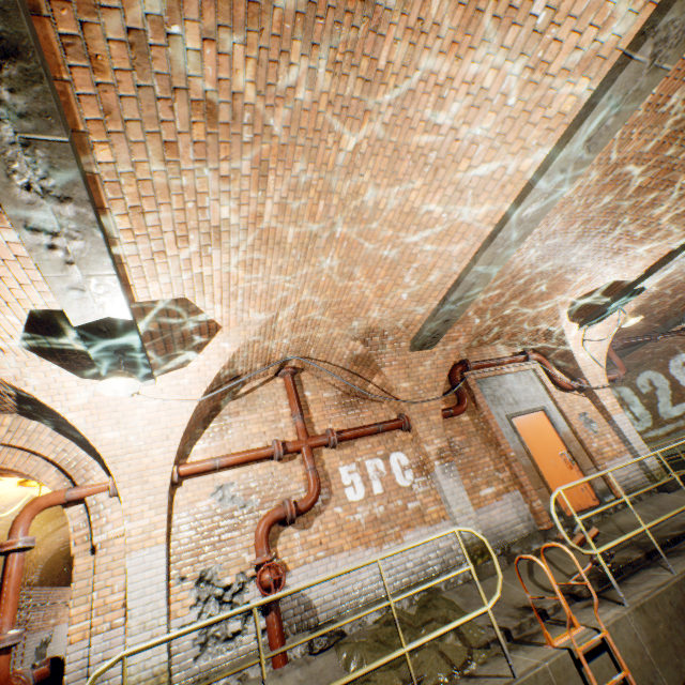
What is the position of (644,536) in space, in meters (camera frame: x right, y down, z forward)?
(5.21, 3.35, 5.91)

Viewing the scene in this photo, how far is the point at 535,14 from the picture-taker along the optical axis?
9.28ft

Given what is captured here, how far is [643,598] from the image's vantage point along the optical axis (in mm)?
3965

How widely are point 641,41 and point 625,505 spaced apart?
8161 mm

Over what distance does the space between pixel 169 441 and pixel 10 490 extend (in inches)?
203

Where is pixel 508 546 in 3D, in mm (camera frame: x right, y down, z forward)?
(2971, 3639, 6113)

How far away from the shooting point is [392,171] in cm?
379

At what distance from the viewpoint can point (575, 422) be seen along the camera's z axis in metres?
8.11

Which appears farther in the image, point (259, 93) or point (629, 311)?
point (629, 311)

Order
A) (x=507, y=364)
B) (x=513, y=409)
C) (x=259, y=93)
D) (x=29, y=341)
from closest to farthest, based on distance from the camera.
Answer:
(x=259, y=93)
(x=29, y=341)
(x=513, y=409)
(x=507, y=364)

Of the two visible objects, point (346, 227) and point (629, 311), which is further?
point (629, 311)

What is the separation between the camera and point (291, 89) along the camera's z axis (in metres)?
2.85

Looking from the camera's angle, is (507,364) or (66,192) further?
(507,364)

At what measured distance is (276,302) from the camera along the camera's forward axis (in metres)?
5.08

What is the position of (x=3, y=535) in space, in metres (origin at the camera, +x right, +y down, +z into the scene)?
(-8.30, 4.73, 8.39)

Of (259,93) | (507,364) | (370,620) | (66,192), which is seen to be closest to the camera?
(66,192)

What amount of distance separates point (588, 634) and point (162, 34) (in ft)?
21.2

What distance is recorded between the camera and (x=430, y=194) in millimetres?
4105

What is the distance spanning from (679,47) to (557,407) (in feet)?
23.3

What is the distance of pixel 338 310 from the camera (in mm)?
5668

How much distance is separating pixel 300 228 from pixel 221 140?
1320mm

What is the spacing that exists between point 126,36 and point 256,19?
2.83 feet

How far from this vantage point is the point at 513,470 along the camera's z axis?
22.9 feet
